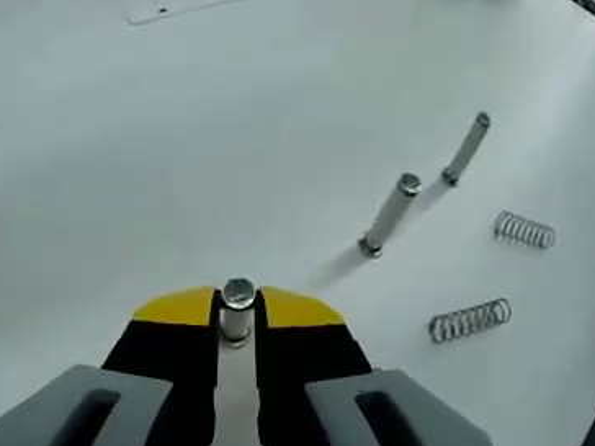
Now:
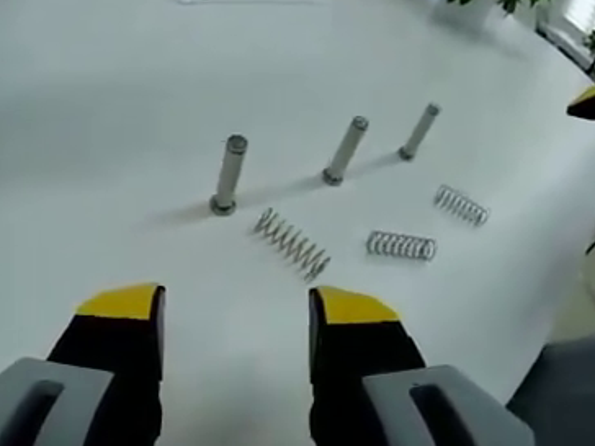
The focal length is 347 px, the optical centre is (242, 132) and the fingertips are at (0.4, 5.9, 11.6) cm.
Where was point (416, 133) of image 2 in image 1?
[461, 151]
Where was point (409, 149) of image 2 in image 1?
[454, 171]
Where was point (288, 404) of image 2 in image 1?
out of view
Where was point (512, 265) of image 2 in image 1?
[582, 284]
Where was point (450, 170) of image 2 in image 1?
[504, 185]
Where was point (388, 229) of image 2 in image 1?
[452, 309]
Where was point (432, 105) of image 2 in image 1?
[481, 115]
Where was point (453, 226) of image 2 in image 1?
[518, 259]
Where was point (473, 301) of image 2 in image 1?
[550, 350]
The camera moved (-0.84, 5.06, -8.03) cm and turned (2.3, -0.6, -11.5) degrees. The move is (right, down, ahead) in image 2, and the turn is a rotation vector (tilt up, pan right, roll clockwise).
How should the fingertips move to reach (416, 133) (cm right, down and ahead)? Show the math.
Same point in image 1: (461, 151)
Lens distortion: too large to triangulate
Depth by eye: about 28.0 cm
Right of the camera: about 15.4 cm
Down from the camera: about 0.0 cm
Offset = (right, down, depth) - fingertips = (15.4, 0.0, 28.0) - (0.4, 5.9, 11.6) = (15.0, -5.9, 16.4) cm
Is that point where the fingertips would close? no
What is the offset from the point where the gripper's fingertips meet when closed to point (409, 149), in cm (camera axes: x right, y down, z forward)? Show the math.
Same point in image 1: (454, 171)
Lens distortion: too large to triangulate
Depth by eye: about 29.0 cm
Right of the camera: about 15.2 cm
Down from the camera: about 1.5 cm
Offset = (right, down, depth) - fingertips = (15.2, 1.5, 29.0) - (0.4, 5.9, 11.6) = (14.8, -4.4, 17.4) cm
Is that point where the fingertips would close? no
